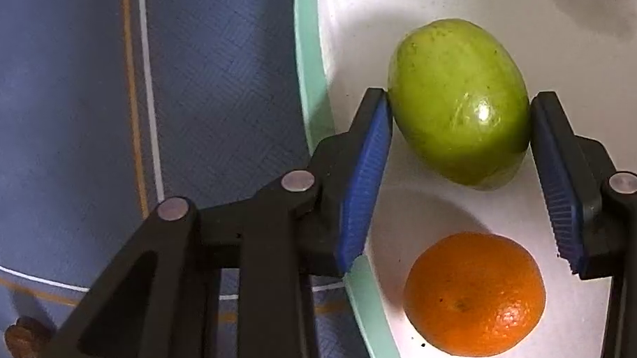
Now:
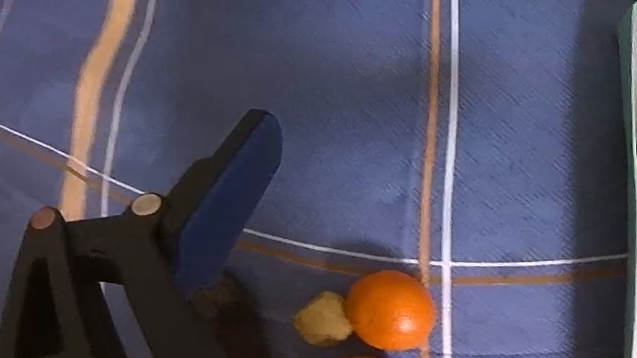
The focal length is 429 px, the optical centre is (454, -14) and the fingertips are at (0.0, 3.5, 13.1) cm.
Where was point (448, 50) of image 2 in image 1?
[139, 49]
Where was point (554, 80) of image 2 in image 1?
[248, 57]
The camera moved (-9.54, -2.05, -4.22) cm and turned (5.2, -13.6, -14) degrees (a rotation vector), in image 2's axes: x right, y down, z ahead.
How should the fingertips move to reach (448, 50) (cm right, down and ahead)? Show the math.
In image 1: (139, 49)
Lens distortion: too large to triangulate
Depth by eye ~ 21.1 cm
Right of the camera = (x - centre x) * depth / focal length = (448 - 454) * 21.1 / 429 = -0.3 cm
Down from the camera = (y - centre y) * depth / focal length = (50 - (-14)) * 21.1 / 429 = 3.1 cm
Offset = (right, down, depth) - fingertips = (-0.3, 3.1, 21.1) - (0.0, 3.5, 13.1) = (-0.3, -0.4, 8.0) cm
Would the fingertips close on that exact spot? no
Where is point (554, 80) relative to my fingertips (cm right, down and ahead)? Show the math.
In image 1: (248, 57)
Lens distortion: too large to triangulate
Depth by eye ~ 20.0 cm
Right of the camera ~ 4.8 cm
Down from the camera ~ 4.6 cm
Offset = (right, down, depth) - fingertips = (4.8, 4.6, 20.0) - (0.0, 3.5, 13.1) = (4.8, 1.1, 6.9) cm
Would the fingertips close on that exact spot? no
